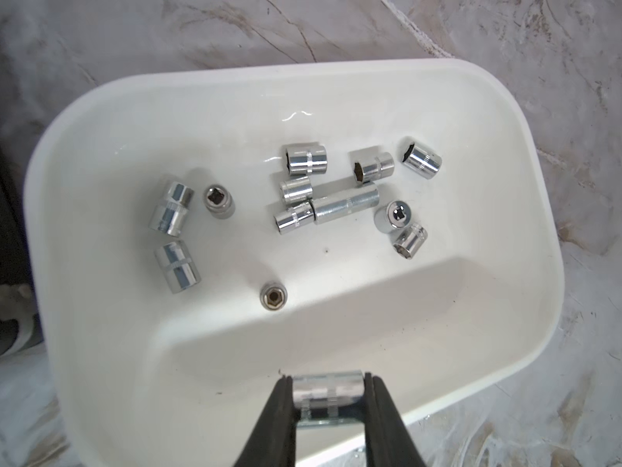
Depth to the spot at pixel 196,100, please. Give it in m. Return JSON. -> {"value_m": 0.123}
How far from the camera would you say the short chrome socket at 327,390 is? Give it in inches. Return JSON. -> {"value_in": 3.2}
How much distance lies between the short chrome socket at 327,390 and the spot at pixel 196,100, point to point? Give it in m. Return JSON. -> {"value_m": 0.123}
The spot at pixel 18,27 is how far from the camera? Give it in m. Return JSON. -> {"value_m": 0.169}
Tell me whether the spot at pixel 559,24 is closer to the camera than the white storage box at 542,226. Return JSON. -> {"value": false}
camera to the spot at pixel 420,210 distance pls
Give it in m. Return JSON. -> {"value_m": 0.196}
